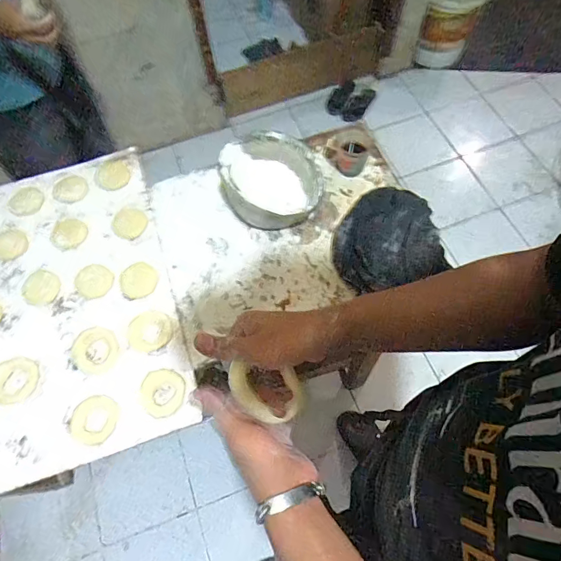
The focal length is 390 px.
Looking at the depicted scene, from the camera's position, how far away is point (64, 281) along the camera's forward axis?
71.6cm

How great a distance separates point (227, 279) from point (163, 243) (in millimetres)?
152

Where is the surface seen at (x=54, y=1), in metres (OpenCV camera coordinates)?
(-0.780, -0.962, 1.359)

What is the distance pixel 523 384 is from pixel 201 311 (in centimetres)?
51.1

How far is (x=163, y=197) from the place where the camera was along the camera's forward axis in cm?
78.6

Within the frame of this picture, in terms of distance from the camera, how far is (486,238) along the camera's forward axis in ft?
5.536

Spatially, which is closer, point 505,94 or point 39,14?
point 39,14

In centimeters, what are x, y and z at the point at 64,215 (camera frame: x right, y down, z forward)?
(-42.9, -12.9, 78.1)

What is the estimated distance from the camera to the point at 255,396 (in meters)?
0.390

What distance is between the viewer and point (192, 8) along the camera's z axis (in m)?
1.562

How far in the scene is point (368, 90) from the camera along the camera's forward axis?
2.212 meters

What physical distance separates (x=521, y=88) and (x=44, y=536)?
2.968m

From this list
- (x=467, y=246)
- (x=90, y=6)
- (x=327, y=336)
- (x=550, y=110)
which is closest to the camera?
(x=327, y=336)

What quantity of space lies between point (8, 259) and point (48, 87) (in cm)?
65.4

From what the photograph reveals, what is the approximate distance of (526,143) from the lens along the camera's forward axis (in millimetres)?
2029

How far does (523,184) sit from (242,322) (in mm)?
2104

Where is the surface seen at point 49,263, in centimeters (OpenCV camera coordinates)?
(-42.9, -3.1, 73.2)

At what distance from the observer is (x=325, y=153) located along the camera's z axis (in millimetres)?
832

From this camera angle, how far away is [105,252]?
0.740 meters

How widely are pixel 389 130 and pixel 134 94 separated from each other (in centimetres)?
127.5

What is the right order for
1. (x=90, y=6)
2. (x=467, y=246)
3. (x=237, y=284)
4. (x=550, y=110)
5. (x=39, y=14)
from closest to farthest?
(x=237, y=284), (x=39, y=14), (x=90, y=6), (x=467, y=246), (x=550, y=110)

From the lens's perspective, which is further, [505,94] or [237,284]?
[505,94]

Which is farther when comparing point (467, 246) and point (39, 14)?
point (467, 246)
